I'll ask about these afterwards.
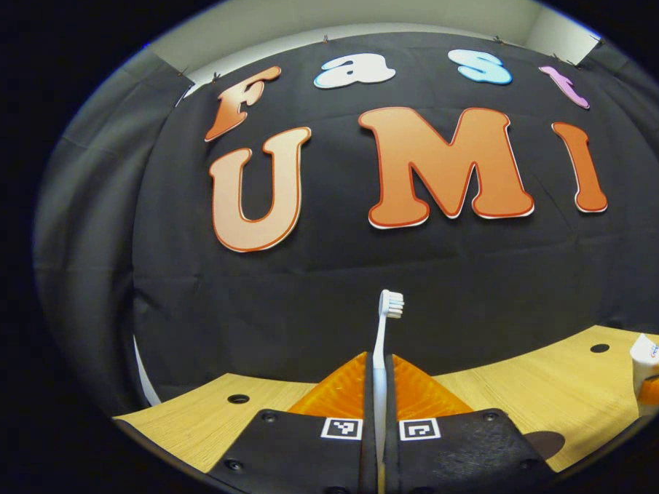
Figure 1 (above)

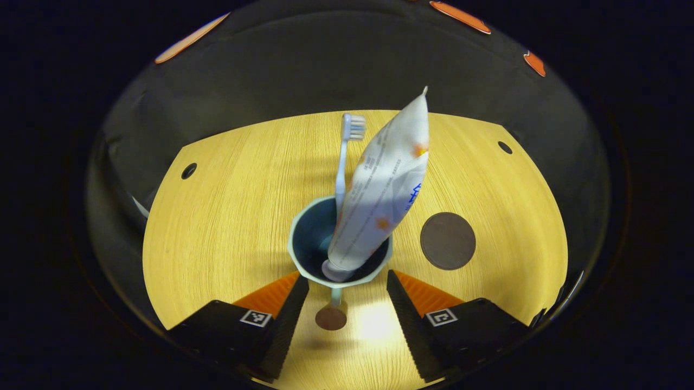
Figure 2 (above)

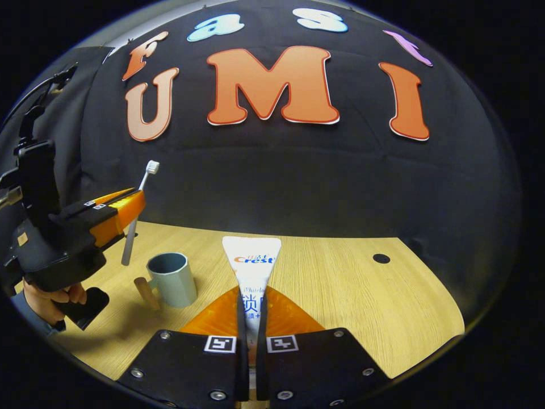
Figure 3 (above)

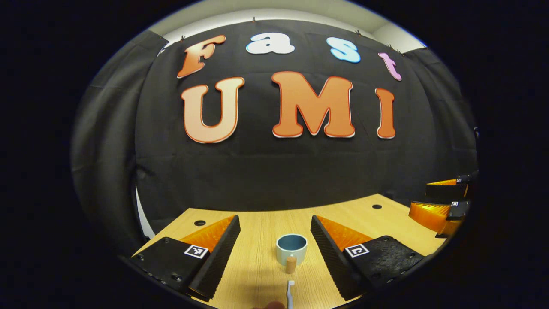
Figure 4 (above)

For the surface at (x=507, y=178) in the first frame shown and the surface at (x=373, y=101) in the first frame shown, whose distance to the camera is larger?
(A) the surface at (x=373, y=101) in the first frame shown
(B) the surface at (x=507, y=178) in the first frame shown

A

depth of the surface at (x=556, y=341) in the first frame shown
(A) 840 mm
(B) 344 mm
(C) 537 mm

B

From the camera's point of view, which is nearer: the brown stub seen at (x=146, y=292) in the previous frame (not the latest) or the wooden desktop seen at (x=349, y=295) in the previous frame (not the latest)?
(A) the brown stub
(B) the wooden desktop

A

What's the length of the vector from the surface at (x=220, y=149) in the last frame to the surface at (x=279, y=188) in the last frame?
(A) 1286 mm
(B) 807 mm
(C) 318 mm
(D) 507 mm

C

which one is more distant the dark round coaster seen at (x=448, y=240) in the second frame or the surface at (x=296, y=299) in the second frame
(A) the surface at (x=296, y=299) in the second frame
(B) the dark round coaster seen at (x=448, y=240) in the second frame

B

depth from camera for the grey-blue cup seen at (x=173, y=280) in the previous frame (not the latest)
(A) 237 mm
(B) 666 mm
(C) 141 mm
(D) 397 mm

A

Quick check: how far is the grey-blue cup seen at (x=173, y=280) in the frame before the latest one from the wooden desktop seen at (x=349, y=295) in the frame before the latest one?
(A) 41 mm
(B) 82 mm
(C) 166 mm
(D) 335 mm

D

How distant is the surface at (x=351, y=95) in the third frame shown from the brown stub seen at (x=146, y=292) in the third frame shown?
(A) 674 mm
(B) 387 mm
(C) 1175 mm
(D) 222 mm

A

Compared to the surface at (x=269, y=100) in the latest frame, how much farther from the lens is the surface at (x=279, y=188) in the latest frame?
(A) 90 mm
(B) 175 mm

A

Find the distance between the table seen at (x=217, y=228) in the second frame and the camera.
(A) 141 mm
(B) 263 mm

B

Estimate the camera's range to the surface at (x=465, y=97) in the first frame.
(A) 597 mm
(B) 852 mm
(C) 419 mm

C

